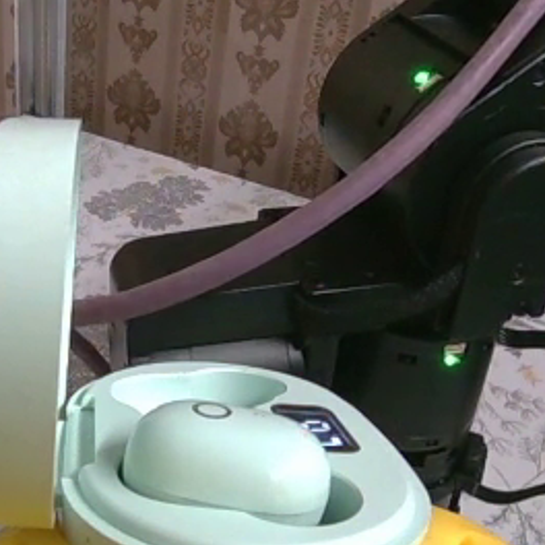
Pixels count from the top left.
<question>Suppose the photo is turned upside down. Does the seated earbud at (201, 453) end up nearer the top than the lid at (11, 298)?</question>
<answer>yes</answer>
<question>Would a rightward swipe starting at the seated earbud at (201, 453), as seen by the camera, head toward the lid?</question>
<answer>no</answer>
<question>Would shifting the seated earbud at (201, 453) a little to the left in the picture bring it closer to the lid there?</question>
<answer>yes</answer>
